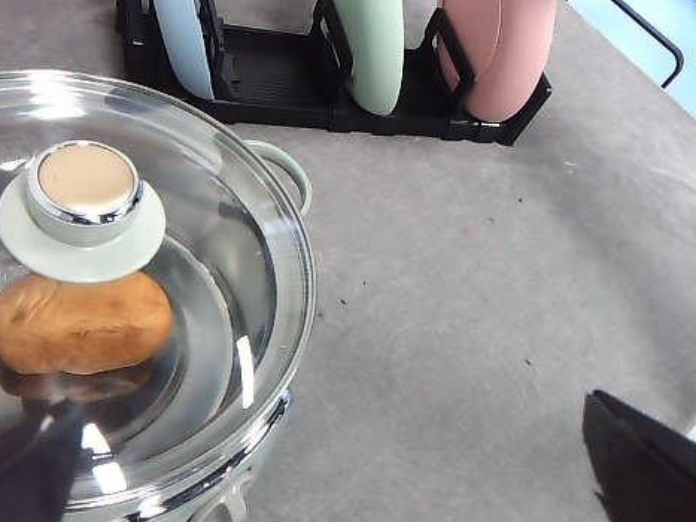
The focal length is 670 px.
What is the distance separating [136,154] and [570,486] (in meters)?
0.394

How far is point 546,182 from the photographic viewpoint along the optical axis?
72.6 centimetres

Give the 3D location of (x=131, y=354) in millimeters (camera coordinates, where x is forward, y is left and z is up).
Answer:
(377, 120, -52)

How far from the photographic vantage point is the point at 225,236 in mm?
434

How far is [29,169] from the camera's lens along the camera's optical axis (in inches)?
11.25

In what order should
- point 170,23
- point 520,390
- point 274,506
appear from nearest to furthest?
point 274,506 → point 170,23 → point 520,390

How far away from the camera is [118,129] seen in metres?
0.405

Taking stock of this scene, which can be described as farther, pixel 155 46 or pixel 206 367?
pixel 155 46

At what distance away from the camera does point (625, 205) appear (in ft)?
2.467

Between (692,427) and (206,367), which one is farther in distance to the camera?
(692,427)

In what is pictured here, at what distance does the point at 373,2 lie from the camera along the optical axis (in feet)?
1.769

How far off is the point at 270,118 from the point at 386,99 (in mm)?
109

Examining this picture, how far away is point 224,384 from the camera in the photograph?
420mm

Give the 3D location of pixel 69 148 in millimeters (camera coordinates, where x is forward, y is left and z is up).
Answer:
(295, 121, 49)

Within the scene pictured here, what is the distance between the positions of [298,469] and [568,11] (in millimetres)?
799

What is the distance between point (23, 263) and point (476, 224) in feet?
1.467

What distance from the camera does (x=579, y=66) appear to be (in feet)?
2.929

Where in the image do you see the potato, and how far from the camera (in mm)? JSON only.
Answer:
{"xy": [78, 322], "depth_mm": 354}
